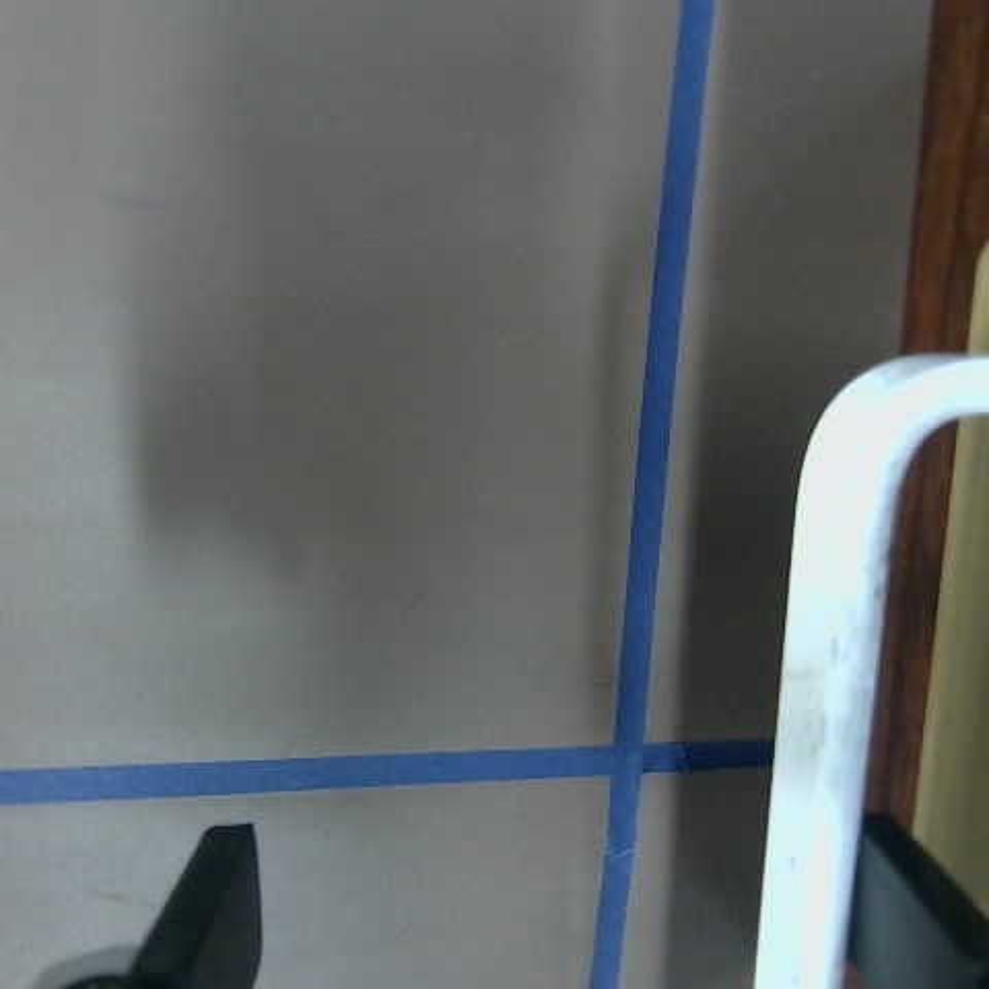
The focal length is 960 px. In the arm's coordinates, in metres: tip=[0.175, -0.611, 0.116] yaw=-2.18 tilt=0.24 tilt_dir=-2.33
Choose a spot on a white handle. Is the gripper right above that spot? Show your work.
White handle: at (866, 437)
Going straight down, the gripper lands at: (413, 638)
Error right in the picture ≈ 0.039 m
Error up in the picture ≈ 0.069 m
Picture right, in the arm's axes = (cos(yaw), sin(yaw)) = (cos(-2.18), sin(-2.18)) = (-0.572, -0.820)
Picture up, in the arm's axes = (-sin(yaw), cos(yaw)) = (0.820, -0.572)
Move = error right × picture right + error up × picture up = 0.039 × (-0.572, -0.820) + 0.069 × (0.820, -0.572) = (0.034, -0.071) m
Target = tip + move = (0.175, -0.611) + (0.034, -0.071) = (0.209, -0.682) m
Distance to move = √(0.034² + (-0.071)²) = 0.079 m
Lined up (within 0.02 m)? 0.079 ≥ 0.02, so no
